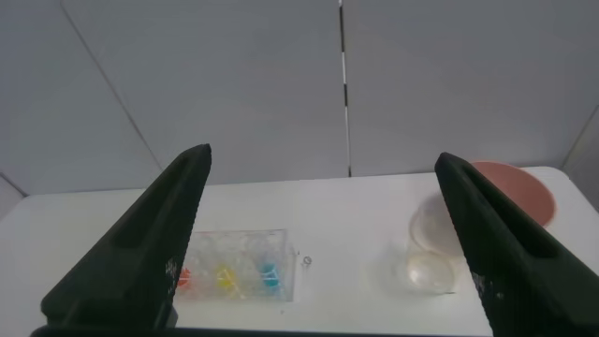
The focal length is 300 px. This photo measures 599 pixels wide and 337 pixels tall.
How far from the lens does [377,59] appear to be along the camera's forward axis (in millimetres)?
450

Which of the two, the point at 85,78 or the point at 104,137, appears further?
the point at 104,137

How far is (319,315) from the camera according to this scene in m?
0.440

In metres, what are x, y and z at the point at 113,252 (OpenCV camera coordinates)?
(-0.044, 0.019, 0.073)

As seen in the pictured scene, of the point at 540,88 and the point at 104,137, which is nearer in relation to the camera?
the point at 540,88

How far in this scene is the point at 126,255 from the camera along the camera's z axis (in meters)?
0.072

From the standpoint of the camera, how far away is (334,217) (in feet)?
1.844

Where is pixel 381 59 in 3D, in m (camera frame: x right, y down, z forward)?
(0.125, -0.167, 0.450)

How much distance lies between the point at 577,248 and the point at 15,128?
1.008m

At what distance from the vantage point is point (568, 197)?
1.706 feet

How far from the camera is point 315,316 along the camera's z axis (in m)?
0.440

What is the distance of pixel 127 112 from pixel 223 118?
0.176 meters

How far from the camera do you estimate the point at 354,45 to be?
438 mm

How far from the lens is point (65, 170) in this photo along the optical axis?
66.7 centimetres

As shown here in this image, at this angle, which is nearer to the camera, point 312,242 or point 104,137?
point 312,242

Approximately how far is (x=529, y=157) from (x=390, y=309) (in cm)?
39.7

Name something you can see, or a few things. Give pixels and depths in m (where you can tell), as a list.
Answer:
- rack (234, 245): 0.475 m
- beaker (426, 262)

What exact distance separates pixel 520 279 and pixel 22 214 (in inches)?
36.92
